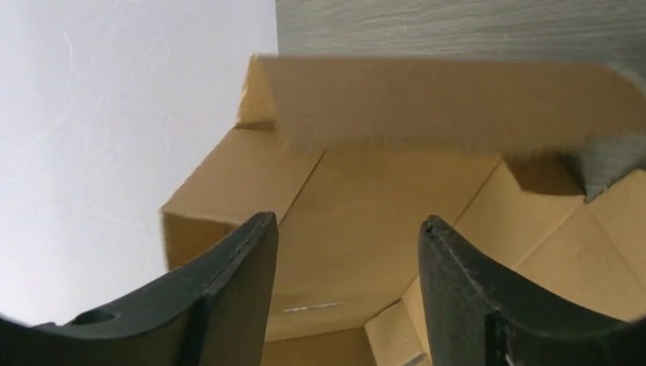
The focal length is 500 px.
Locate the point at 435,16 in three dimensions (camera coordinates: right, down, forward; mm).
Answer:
(88, -129, 381)

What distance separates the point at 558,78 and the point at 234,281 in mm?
187

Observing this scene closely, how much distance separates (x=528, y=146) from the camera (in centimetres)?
18.1

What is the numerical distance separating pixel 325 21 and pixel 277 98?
0.44 meters

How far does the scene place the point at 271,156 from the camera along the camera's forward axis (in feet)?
0.78

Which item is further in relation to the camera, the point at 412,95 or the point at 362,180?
the point at 362,180

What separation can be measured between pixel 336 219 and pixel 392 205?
40 millimetres

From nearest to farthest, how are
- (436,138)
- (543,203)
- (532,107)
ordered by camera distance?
(436,138) < (532,107) < (543,203)

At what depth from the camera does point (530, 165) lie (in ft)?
0.90

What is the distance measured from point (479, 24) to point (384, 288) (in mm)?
252

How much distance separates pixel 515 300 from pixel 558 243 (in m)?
0.24

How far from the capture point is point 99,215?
826mm

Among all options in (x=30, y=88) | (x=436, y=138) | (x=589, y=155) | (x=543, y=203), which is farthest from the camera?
(x=30, y=88)

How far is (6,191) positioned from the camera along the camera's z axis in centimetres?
76.9

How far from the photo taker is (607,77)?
230 millimetres

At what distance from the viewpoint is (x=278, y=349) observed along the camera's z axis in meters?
0.51

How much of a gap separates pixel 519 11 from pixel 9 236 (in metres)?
0.79

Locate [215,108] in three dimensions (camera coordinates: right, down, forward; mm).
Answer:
(-180, -126, 853)

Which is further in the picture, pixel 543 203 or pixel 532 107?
pixel 543 203

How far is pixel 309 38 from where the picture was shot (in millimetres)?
646

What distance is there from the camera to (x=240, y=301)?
0.339 ft

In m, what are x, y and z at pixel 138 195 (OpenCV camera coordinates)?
(-0.300, 0.020, 0.842)

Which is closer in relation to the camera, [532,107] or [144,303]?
[144,303]
